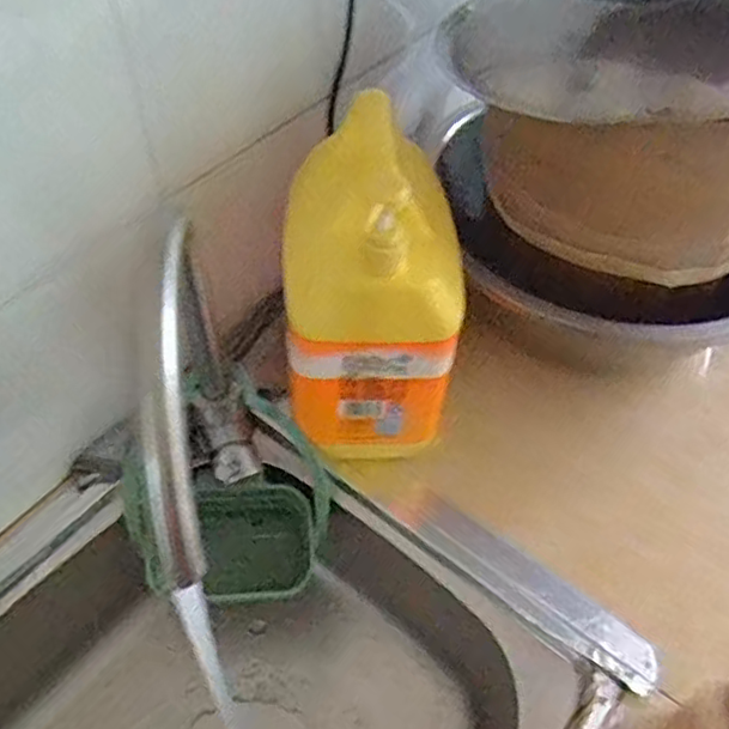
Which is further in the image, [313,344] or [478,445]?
[478,445]

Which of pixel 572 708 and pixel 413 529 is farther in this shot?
pixel 413 529

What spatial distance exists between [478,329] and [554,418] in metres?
0.12

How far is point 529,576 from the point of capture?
1.970 ft

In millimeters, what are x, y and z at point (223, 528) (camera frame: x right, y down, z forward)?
(-141, 164, 722)

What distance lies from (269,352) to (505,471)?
0.804 ft

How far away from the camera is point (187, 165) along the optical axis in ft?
2.12

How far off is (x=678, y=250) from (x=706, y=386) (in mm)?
216

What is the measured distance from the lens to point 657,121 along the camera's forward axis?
19.63 inches

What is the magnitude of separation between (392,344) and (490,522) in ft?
0.66

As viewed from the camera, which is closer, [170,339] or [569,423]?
[170,339]

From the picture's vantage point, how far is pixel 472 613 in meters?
0.61

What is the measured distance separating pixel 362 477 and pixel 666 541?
0.892 feet

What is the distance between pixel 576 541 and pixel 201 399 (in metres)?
0.34

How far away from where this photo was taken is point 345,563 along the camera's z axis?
72.7cm

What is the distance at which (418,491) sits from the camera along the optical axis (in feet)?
2.11

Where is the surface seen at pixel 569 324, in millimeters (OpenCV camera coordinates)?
(174, -34, 614)

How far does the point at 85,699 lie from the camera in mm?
696

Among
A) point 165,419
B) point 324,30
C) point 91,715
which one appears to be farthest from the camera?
point 91,715

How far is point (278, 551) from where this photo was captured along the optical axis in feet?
2.37

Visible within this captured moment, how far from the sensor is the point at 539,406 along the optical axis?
711mm

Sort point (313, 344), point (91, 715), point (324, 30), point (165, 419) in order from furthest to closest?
point (91, 715)
point (324, 30)
point (313, 344)
point (165, 419)

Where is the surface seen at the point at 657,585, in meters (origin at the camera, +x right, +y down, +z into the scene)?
(0.245, 0.185, 0.604)
